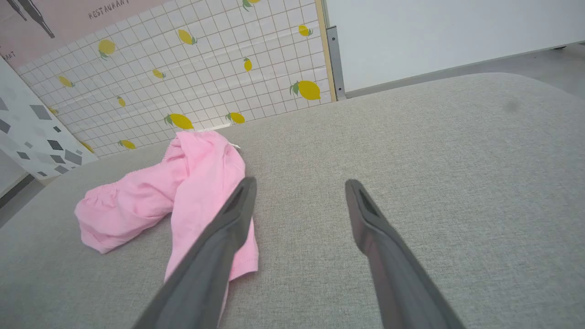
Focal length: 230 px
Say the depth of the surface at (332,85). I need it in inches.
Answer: 34.5 inches
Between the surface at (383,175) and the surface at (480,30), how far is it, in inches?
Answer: 42.7 inches
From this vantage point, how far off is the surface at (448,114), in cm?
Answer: 29.6 centimeters
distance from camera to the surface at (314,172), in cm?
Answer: 27.2 centimeters
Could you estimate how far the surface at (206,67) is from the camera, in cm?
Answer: 85.6 centimeters
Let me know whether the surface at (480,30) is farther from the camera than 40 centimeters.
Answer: yes
